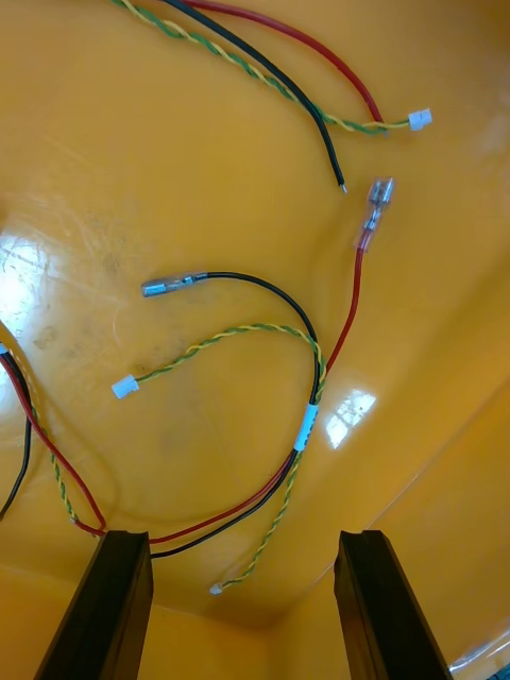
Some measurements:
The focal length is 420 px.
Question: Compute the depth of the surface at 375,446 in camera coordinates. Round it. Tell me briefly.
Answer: It's roughly 7 inches from the lens.

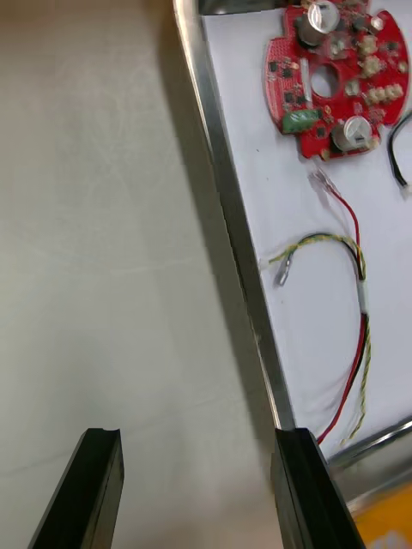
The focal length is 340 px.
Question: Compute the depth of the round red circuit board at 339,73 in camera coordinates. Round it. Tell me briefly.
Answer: It's roughly 8 inches from the lens.

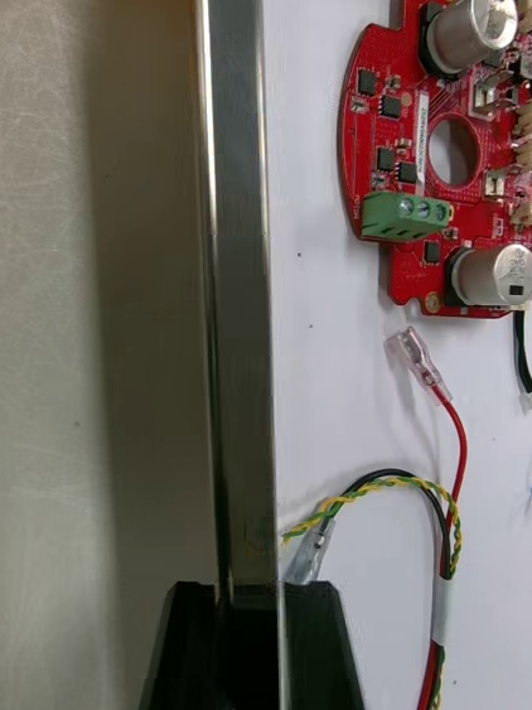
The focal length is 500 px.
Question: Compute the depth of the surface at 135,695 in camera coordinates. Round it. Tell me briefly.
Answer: It's roughly 5 inches from the lens.

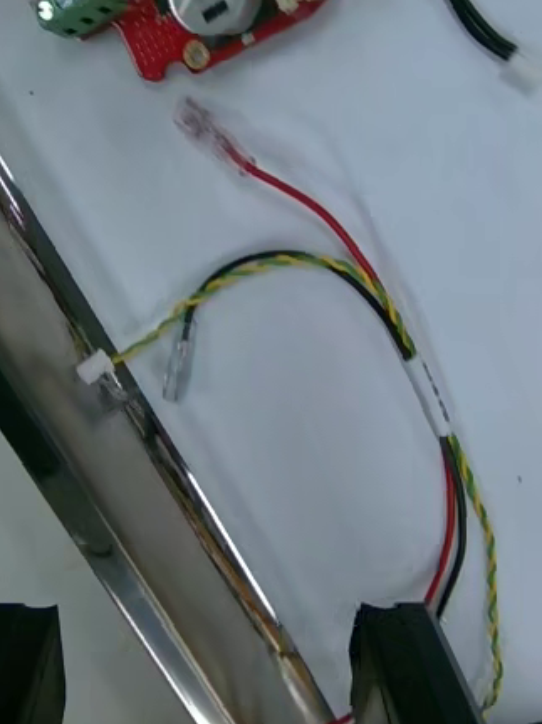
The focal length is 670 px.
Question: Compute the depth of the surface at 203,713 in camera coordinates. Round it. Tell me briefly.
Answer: It's roughly 7 inches from the lens.

